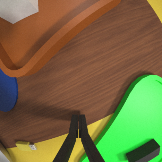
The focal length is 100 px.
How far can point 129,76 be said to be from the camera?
4.32 inches

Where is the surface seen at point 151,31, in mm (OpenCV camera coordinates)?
(102, -72, 100)

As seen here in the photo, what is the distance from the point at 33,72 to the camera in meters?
0.10

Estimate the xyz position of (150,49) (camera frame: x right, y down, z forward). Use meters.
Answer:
(0.096, -0.044, 0.104)

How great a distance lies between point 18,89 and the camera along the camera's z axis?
117 millimetres

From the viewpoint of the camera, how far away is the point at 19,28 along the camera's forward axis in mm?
102

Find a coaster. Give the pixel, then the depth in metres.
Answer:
[1, 88], 0.114 metres

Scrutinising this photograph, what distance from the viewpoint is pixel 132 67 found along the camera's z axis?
10.8 cm

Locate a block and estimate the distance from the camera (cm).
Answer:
(143, 154), 10.2 cm

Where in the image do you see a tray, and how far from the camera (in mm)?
(138, 127), 116 mm

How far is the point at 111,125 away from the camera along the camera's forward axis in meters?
0.11

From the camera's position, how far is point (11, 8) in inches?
2.71

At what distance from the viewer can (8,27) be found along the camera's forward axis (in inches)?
4.01

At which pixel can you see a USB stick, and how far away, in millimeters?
[25, 146], 121 millimeters

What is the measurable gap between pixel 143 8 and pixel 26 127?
262 millimetres

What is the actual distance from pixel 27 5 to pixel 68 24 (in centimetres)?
6.3

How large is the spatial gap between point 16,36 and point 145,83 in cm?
18.9

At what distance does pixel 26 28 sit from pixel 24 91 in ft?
0.29
